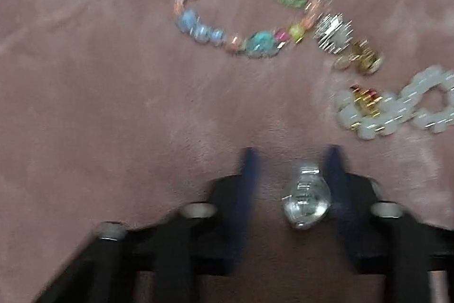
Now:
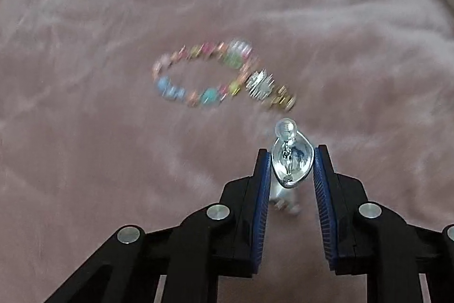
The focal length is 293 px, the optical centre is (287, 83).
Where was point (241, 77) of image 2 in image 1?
[307, 20]
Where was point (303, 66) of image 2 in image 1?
[388, 14]
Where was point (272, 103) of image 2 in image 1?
[351, 61]
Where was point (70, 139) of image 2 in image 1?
[44, 100]
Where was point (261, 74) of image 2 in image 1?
[336, 19]
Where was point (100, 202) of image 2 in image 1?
[85, 203]
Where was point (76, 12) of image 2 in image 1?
out of view
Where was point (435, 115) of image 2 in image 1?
out of view
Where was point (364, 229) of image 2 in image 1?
on the gripper
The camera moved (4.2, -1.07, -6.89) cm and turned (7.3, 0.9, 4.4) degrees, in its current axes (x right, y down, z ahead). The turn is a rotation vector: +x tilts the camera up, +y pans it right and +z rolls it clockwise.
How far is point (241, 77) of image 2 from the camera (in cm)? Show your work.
Match in image 1: (307, 20)
Lens distortion: small
Without the rotation = (307, 20) rotated by (-7.3, -0.9, -4.4) degrees = (299, 57)
Parallax in x = 299 − 241 = 58 px
Pixels from centre = 299 − 287 = 12 px
Depth = (focal length × move right − pixels from centre × move ahead) ÷ parallax = (293 × 4.2 − 12 × (-6.89)) ÷ 58 = (1230.6 − (-82.68)) ÷ 58 = 1313.28 ÷ 58 = 22.6 cm
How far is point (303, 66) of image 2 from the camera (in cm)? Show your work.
Match in image 1: (388, 14)
Lens distortion: too large to triangulate
Depth by eye ≈ 23.7 cm
